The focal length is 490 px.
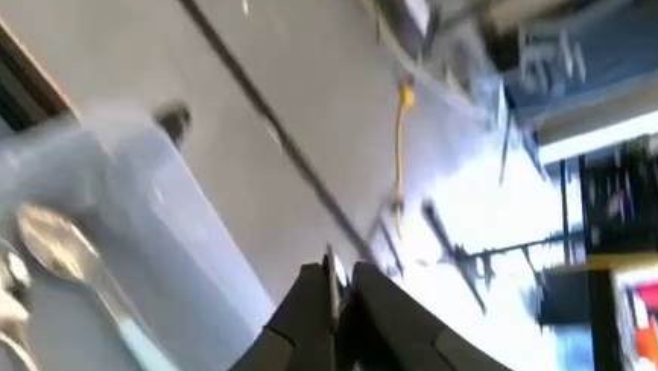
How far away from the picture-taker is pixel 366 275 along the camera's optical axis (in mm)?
96

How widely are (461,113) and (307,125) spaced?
1.726 meters

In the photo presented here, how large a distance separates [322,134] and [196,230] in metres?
1.757

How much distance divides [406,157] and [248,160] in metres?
1.143

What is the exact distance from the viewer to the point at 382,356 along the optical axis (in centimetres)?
7.5

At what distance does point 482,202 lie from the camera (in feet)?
10.580

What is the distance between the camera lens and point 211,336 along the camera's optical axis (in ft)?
0.916

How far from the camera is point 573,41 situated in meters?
3.423

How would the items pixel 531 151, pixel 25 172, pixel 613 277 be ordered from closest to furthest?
pixel 25 172 < pixel 613 277 < pixel 531 151

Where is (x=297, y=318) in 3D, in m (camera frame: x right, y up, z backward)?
(-0.005, -0.021, -0.076)

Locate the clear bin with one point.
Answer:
(132, 196)

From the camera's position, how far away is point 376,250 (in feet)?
6.905

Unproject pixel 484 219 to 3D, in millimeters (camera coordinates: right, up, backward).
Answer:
(953, -216, -3163)

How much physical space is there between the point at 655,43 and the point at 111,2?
3.361 m

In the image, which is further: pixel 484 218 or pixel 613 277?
pixel 484 218

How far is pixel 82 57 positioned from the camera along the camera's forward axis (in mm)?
1236

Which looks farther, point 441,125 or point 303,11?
point 441,125

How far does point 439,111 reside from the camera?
310.8 cm
